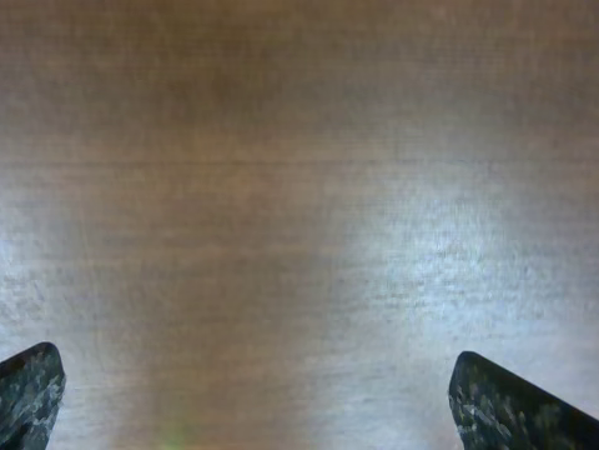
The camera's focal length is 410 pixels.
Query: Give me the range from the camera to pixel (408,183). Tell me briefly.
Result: From the viewpoint of this photo, pixel (408,183) is 6.1 in away.
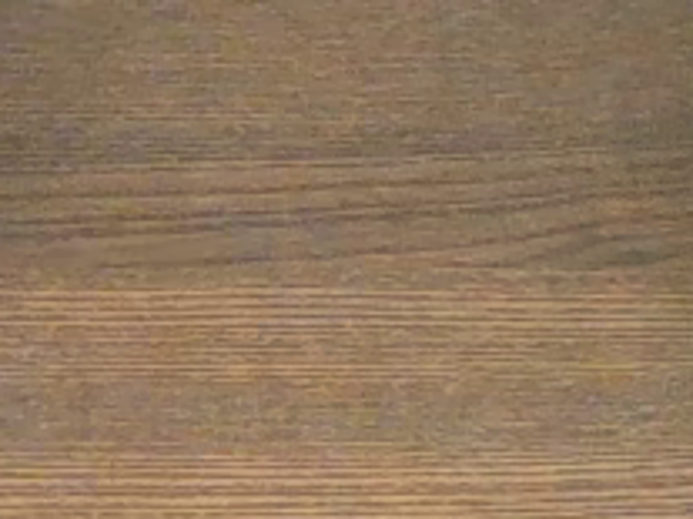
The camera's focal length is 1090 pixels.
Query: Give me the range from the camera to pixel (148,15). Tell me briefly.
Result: From the viewpoint of this photo, pixel (148,15) is 13.3 in away.
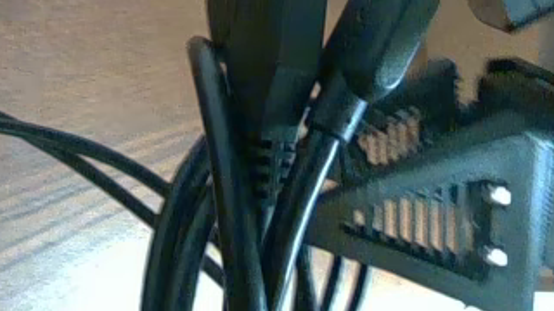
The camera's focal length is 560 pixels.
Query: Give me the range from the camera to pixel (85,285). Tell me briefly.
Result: From the viewpoint of this photo, pixel (85,285) is 11.4 in away.
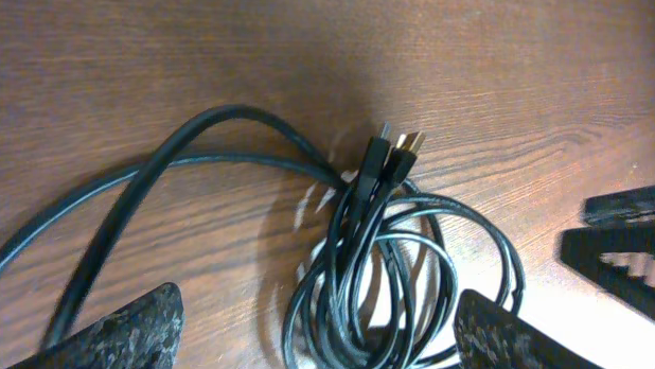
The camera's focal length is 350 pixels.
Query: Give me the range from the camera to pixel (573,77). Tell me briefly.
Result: From the viewpoint of this photo, pixel (573,77) is 14.7 in away.
